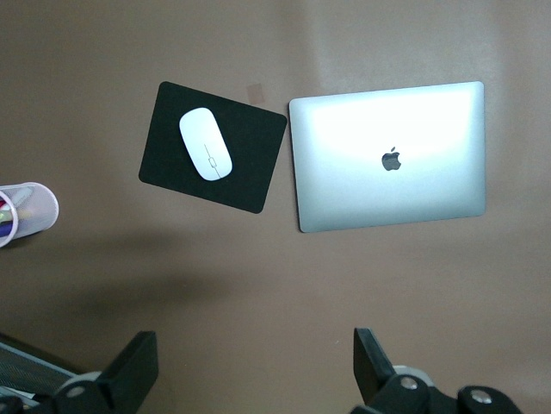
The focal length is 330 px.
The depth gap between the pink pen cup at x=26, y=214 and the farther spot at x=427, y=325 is 91 millimeters.
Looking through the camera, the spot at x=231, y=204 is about 544 millimeters away.
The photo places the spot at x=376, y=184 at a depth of 531 millimeters.
